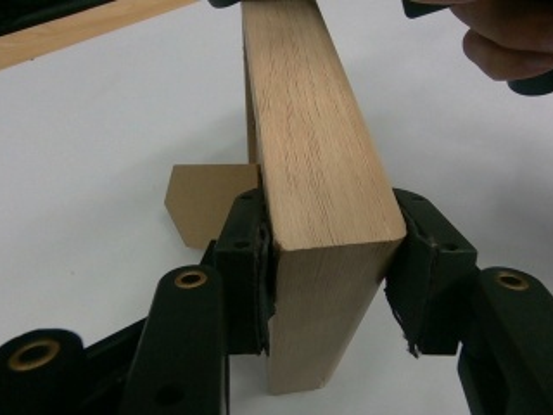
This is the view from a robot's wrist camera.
So how far is the spot at pixel (95, 218) from the spot at pixel (460, 227), in mm? Roughly is fine. Reply in plain English.
Answer: The distance is about 216 mm.
Out of the spot at pixel (37, 153) and the wooden block @ (317, 163), which one is the farther away? Reply in plain English.
Answer: My answer is the spot at pixel (37, 153).
